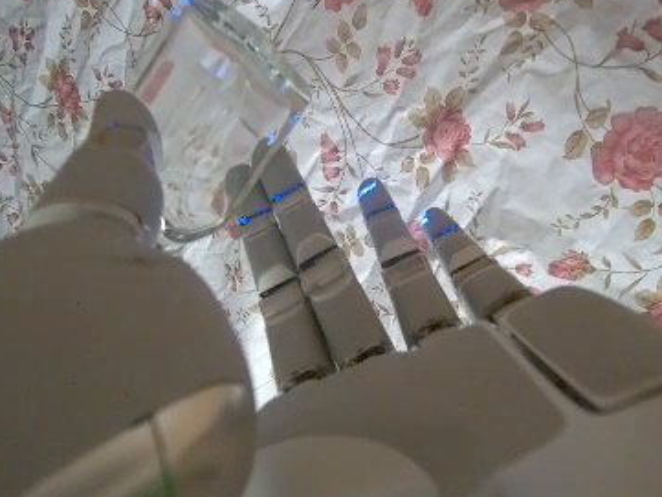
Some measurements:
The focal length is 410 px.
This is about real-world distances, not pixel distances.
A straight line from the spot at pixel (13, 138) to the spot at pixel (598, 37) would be 85.9 centimeters long.
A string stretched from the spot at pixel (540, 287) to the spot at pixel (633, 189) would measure 13.9 centimeters.
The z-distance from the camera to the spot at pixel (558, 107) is 43.5 centimeters.
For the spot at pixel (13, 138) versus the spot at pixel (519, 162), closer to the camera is the spot at pixel (519, 162).
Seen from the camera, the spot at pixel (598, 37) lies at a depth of 41.0 centimeters.
